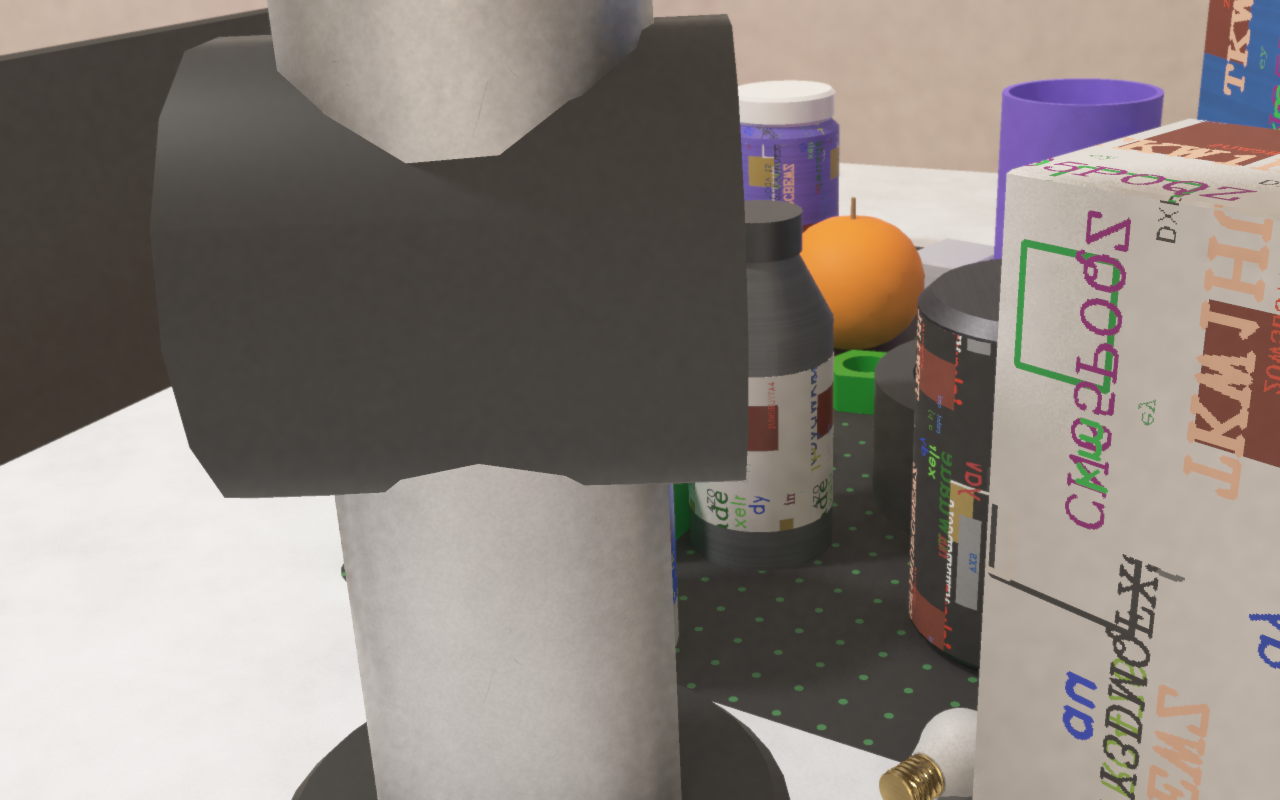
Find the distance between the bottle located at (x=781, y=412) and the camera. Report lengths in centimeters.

45.1 cm

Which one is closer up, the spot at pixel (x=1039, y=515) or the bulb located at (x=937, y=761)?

the spot at pixel (x=1039, y=515)

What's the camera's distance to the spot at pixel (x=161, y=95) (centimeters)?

80.7 cm

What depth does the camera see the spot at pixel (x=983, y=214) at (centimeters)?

89.1 cm

